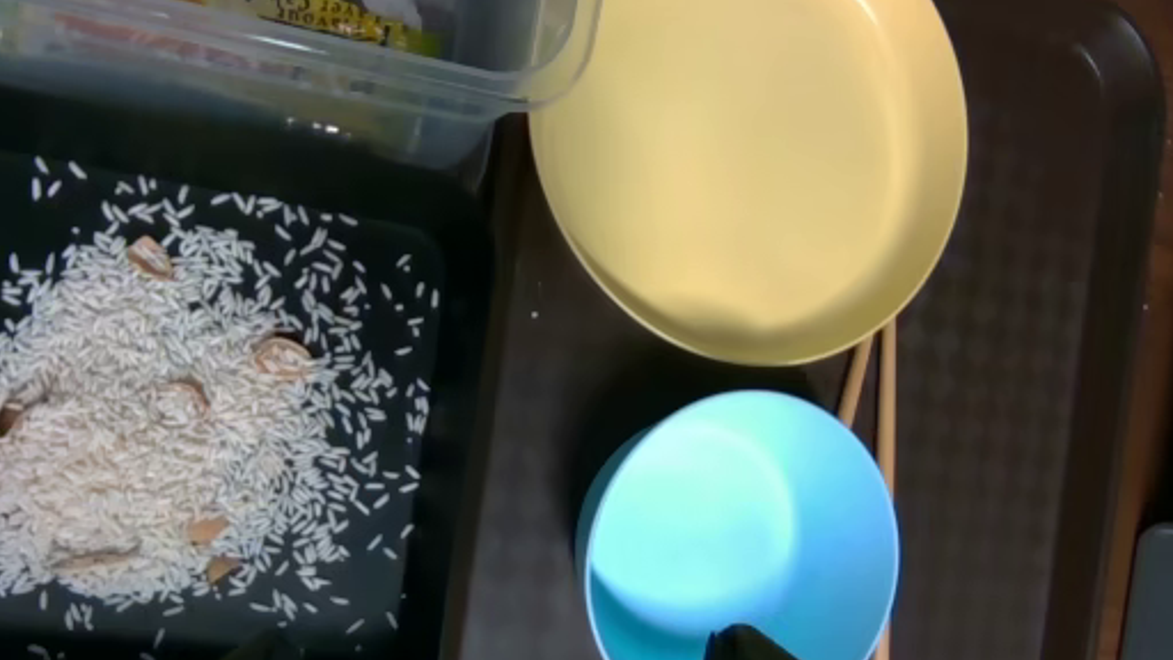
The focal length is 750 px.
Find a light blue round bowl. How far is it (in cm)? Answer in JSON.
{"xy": [736, 530], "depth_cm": 30.2}
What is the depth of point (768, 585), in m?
0.30
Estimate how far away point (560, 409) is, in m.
0.28
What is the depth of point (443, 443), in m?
0.27
